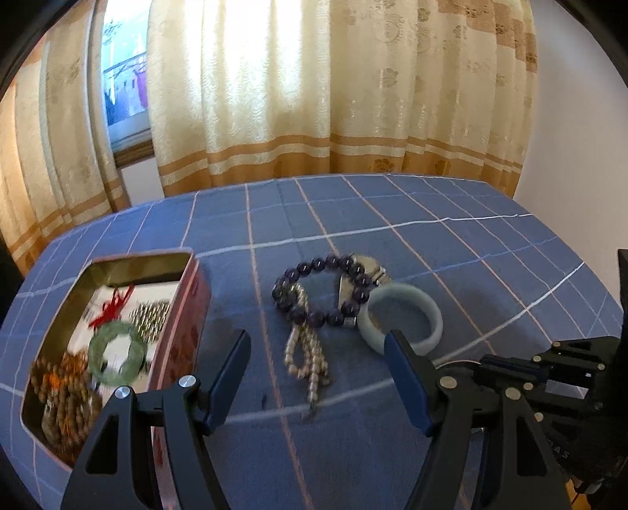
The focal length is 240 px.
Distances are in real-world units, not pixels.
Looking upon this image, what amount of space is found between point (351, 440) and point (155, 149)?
79.0cm

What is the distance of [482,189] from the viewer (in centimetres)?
47.0

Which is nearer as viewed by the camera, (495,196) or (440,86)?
(495,196)

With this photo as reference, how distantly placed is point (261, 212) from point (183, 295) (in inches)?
7.77

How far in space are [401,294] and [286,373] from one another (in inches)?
4.69

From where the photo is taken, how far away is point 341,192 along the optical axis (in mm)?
380

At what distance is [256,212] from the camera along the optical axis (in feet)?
1.066

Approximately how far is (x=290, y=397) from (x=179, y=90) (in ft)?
2.572

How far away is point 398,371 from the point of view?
0.294 ft

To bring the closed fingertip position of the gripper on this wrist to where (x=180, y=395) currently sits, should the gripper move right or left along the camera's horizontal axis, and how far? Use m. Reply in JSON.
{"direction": "left", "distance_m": 0.044}

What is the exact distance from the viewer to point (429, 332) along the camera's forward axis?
0.183 meters

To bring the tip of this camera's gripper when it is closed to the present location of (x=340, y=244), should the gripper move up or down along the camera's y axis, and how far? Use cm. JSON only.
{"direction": "up", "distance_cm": 6.4}

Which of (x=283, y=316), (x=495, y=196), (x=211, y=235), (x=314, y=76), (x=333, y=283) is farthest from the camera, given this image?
(x=314, y=76)

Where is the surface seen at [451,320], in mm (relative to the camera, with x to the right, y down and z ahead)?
(123, 45, 191)

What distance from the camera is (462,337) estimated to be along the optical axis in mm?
176

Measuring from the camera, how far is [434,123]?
80.2cm

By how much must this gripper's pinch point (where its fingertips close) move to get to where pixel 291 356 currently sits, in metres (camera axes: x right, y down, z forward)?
(-0.016, 0.022, 0.023)

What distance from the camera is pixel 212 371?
7.7 centimetres

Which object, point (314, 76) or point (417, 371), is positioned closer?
point (417, 371)

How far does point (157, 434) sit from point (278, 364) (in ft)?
0.324

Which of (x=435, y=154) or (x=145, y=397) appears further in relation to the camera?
(x=435, y=154)

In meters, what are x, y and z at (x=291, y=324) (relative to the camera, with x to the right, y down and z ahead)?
(-0.020, 0.043, 0.191)

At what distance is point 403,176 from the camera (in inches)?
18.04

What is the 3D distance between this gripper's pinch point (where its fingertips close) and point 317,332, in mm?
57

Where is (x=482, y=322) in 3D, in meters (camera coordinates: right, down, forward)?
(0.159, 0.049, 0.186)

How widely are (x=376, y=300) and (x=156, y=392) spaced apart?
176 mm

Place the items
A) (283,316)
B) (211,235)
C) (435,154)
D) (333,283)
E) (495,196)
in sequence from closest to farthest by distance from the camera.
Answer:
(283,316), (333,283), (211,235), (495,196), (435,154)
